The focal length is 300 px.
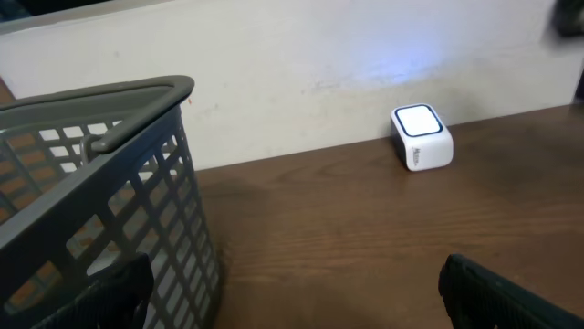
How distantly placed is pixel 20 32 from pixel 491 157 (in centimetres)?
92.9

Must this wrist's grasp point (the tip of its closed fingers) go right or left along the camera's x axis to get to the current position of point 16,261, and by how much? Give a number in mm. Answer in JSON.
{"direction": "left", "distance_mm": 123}

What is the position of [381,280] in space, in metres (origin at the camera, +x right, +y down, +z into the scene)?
(0.112, 0.147, 0.377)

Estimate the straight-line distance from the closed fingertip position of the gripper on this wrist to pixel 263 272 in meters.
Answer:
0.349

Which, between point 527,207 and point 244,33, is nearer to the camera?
point 527,207

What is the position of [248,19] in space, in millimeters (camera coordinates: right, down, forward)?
(-87, -277, 563)

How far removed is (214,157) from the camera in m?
0.702

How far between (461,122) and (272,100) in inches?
17.34

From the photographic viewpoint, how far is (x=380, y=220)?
46.7 cm

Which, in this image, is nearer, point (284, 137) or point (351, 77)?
point (351, 77)

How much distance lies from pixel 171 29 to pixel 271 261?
470 mm

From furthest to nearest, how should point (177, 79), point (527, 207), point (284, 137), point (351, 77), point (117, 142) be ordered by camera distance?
1. point (284, 137)
2. point (351, 77)
3. point (527, 207)
4. point (177, 79)
5. point (117, 142)

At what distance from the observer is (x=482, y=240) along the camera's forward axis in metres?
0.401

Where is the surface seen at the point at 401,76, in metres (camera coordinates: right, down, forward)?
(0.229, -0.188, 0.627)

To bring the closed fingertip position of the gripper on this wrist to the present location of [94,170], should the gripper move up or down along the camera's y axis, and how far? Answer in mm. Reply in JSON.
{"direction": "up", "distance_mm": 31}

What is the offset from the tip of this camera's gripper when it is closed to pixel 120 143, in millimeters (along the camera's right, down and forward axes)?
(-112, -48, 97)

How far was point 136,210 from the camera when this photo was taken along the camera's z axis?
22.6cm

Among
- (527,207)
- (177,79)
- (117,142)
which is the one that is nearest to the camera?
(117,142)

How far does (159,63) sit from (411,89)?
0.530 meters

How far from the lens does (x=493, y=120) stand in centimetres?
67.1

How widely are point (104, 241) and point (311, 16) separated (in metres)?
0.527

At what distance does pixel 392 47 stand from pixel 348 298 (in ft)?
1.588

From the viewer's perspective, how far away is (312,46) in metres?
0.591

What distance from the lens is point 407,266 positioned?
388mm

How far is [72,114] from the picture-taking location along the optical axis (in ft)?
1.104

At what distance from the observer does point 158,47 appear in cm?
58.1

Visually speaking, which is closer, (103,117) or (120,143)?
(120,143)
